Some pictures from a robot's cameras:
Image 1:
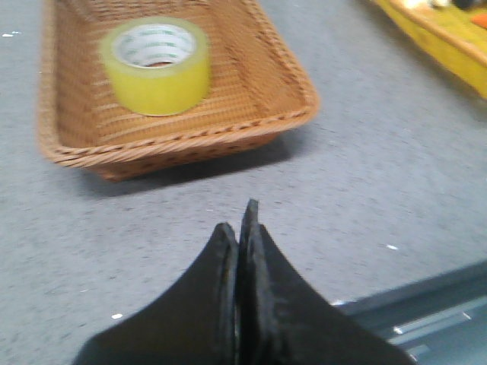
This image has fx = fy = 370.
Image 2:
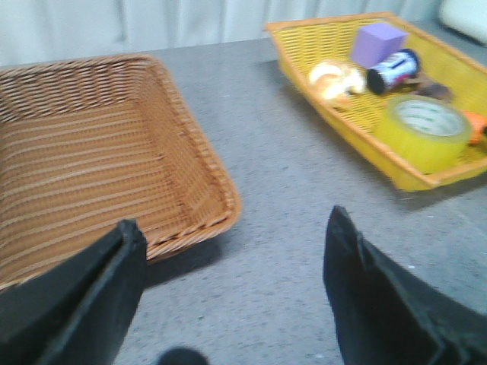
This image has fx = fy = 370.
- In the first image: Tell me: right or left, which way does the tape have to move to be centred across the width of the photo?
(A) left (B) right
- (B) right
